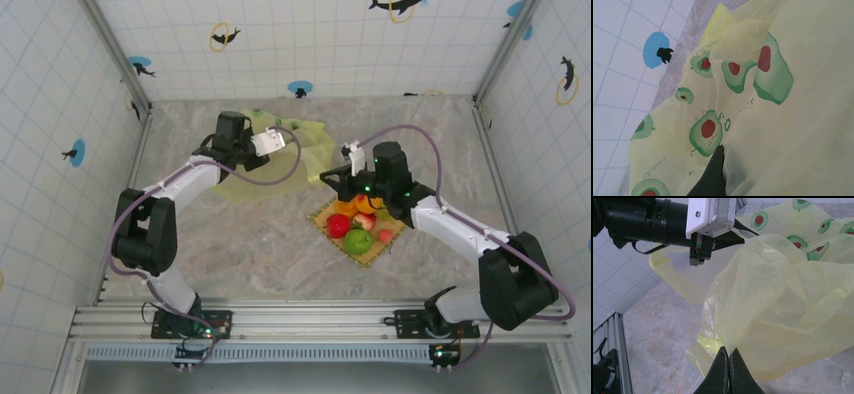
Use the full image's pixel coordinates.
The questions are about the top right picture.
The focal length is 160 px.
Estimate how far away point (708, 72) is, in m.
0.23
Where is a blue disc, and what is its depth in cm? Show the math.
Location: (656, 49)
Opposite edges: (647, 66), (662, 32)
Apparent size = √((662 − 647)² + (66 − 32)²) = 37 px
Actual size ≈ 8.9 cm
Depth = focal length × actual size / apparent size = 160 × 8.9 / 37 = 38.5 cm
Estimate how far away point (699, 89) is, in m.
0.24
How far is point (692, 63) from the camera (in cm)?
24.0
